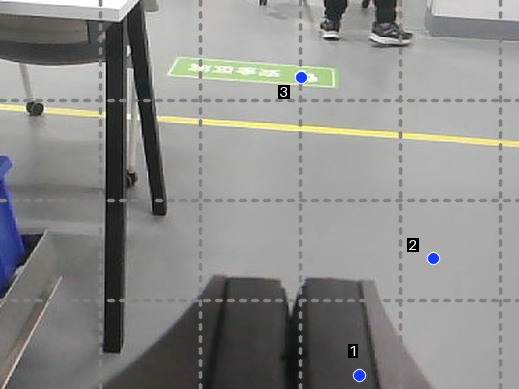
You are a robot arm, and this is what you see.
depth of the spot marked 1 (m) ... 0.09
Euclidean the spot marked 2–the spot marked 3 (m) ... 1.49
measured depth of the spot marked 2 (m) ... 1.77
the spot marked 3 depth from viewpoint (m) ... 3.04
